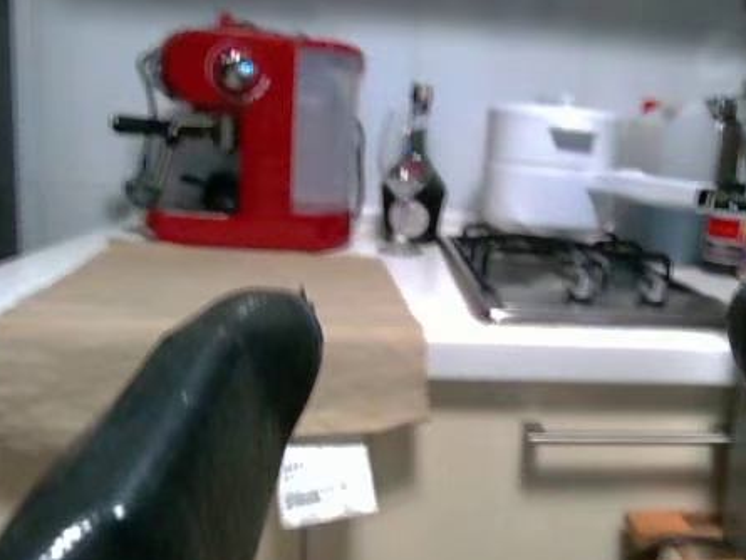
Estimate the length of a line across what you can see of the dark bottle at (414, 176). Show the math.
Real size ≈ 21.6 cm
Opposite edges: (414, 84), (414, 242)
Apparent size = 242 - 84 = 158 px
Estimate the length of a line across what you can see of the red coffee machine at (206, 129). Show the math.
Real size ≈ 30.5 cm
Opposite edges: (112, 126), (360, 136)
Apparent size = sqrt((360 - 112)^2 + (136 - 126)^2) = 248 px
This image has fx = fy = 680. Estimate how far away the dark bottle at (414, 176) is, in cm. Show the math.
Depth = focal length * real size / apparent size = 680 * 21.6 / 158 = 93.0 cm
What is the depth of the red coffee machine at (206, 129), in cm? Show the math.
Depth = focal length * real size / apparent size = 680 * 30.5 / 248 = 83.6 cm
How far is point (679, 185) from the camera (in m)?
0.772
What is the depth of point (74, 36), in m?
0.925
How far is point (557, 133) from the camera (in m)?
0.832
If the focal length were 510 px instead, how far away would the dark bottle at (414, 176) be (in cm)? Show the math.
Depth = focal length * real size / apparent size = 510 * 21.6 / 158 = 69.7 cm
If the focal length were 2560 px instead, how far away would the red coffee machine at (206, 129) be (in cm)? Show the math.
Depth = focal length * real size / apparent size = 2560 * 30.5 / 248 = 314.8 cm
